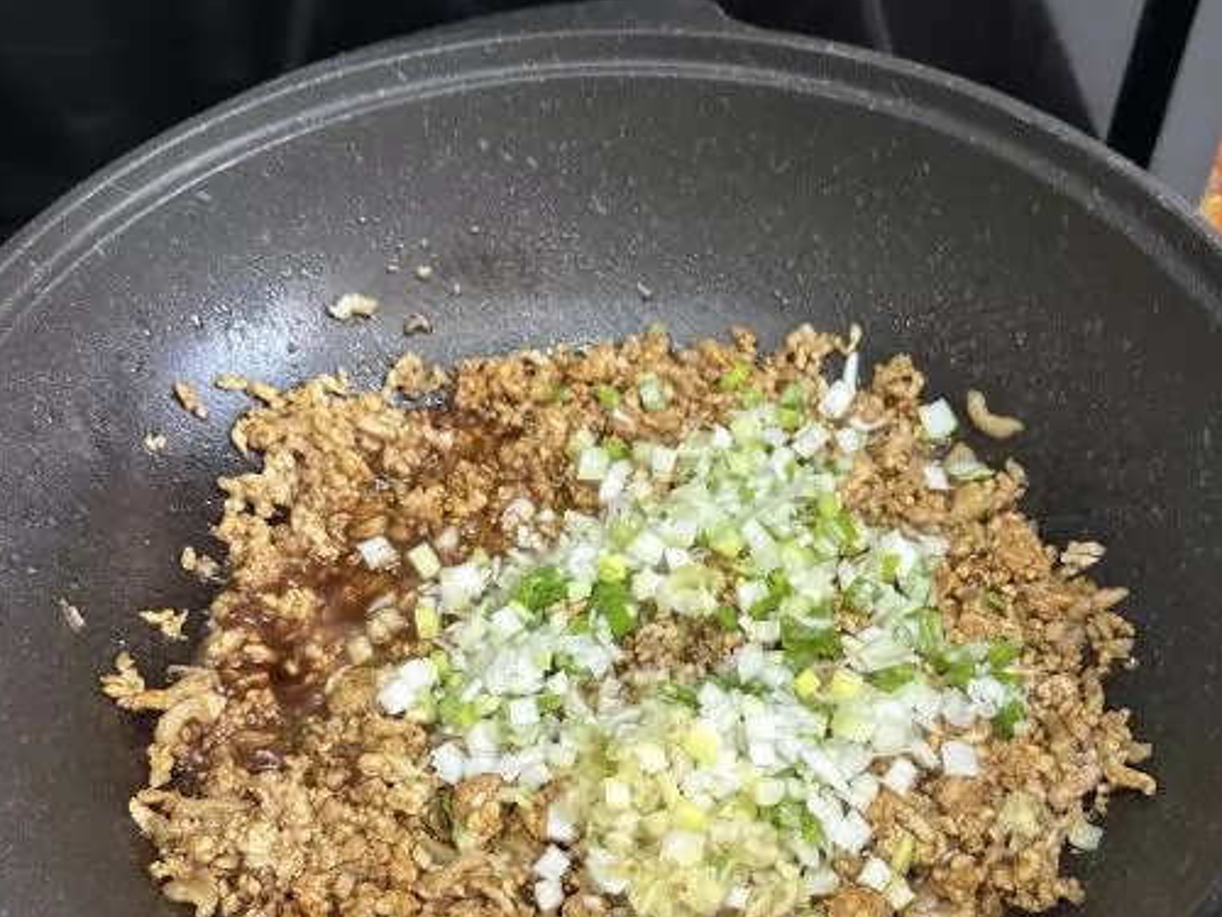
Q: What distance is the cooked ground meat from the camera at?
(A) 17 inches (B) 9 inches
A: (A)
